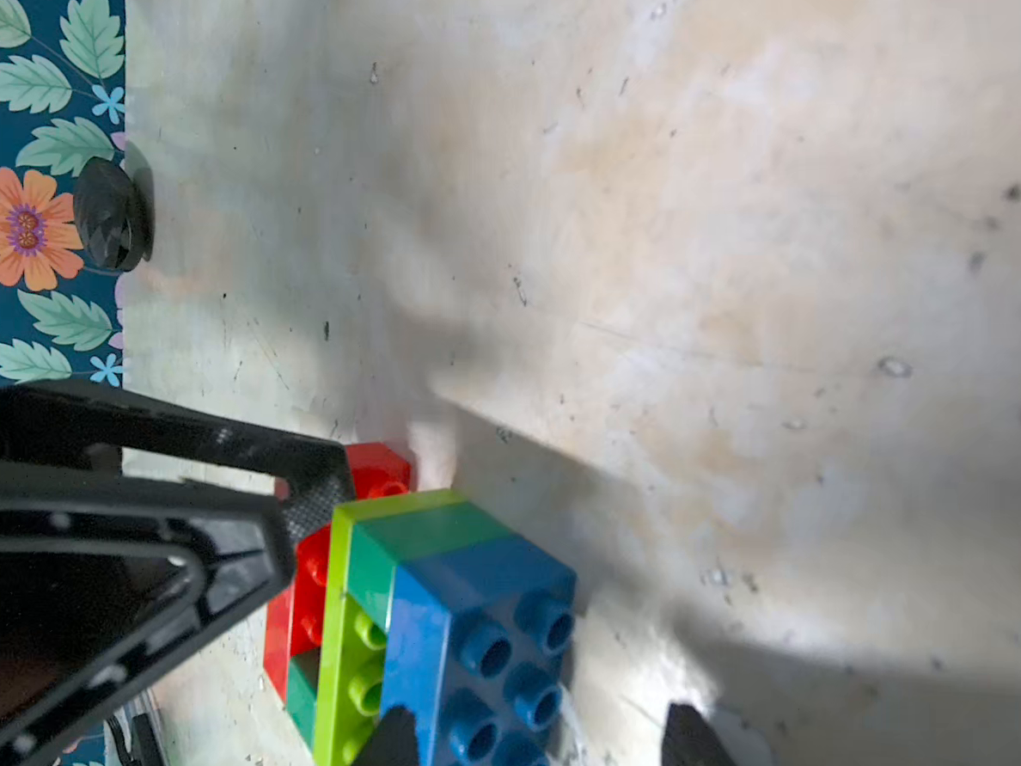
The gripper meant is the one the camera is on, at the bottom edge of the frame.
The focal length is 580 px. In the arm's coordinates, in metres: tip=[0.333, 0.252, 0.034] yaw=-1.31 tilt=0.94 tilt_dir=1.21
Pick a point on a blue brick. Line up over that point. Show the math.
Blue brick: pixel (474, 707)
Where the gripper would land: (619, 692)
Offset right in the image: about -0.015 m
Offset up in the image: about 0.000 m
Image right, in the arm's axes = (cos(yaw), sin(yaw)) = (cos(-1.31), sin(-1.31)) = (0.258, -0.966)
Image up, in the arm's axes = (-sin(yaw), cos(yaw)) = (0.966, 0.258)
Move = offset right * image right + offset up * image up = -0.015 * (0.258, -0.966) + 0.000 * (0.966, 0.258) = (-0.004, 0.014) m
Goal = tip + move = (0.333, 0.252) + (-0.004, 0.014) = (0.329, 0.266) m
Distance to move = sqrt((-0.004)^2 + 0.014^2) = 0.015 m
Lined up to begin with (within 0.02 m)? 0.015 < 0.02, so yes
